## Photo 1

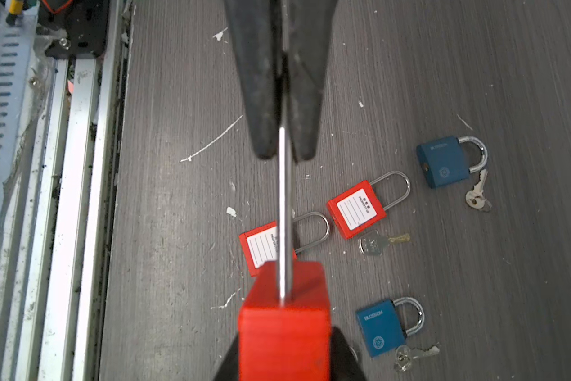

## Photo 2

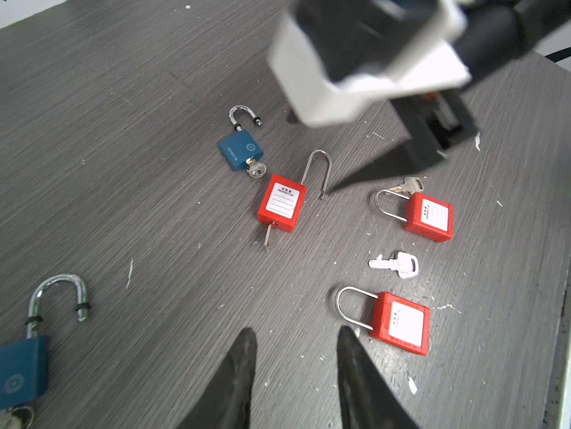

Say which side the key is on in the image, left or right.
right
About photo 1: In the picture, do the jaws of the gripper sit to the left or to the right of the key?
left
